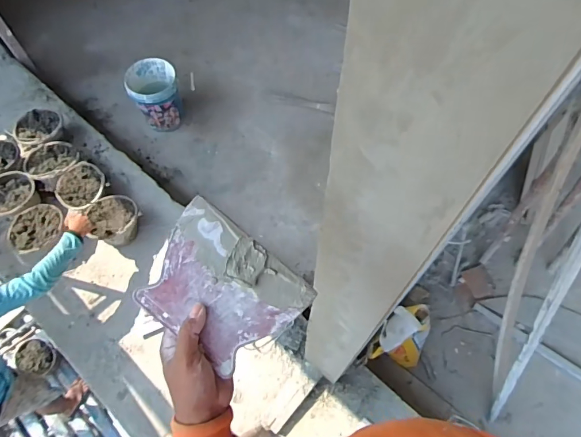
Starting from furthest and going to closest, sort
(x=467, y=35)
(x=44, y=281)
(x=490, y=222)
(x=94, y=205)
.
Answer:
(x=490, y=222) → (x=94, y=205) → (x=44, y=281) → (x=467, y=35)

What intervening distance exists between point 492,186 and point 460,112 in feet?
7.388

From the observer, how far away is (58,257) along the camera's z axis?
168.8 centimetres

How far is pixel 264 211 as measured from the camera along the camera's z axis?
8.219 ft

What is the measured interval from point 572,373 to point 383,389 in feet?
3.530

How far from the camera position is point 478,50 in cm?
27.5

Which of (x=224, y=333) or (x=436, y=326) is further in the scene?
(x=436, y=326)

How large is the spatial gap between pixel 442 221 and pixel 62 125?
8.026 feet

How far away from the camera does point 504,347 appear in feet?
5.276

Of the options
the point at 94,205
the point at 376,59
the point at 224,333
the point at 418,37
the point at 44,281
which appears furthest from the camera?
the point at 94,205

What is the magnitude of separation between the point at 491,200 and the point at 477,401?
109.9 cm

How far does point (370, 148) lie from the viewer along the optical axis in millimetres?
431

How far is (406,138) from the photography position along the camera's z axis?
0.384m

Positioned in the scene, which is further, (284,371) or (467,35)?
(284,371)

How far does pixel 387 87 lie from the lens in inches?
14.11

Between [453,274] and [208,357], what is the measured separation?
6.833 feet

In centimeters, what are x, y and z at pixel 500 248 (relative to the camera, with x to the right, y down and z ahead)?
(114.9, 16.1, 227.1)

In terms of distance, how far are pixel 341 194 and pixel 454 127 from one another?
0.222m

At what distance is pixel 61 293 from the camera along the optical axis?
6.537ft

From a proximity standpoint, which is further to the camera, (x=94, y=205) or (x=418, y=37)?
(x=94, y=205)

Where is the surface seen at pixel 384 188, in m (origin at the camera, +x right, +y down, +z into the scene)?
(0.106, -0.034, 0.466)

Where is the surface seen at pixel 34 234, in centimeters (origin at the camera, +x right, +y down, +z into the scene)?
(-125.4, 7.7, 203.8)

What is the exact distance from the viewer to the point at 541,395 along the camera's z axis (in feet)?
6.615
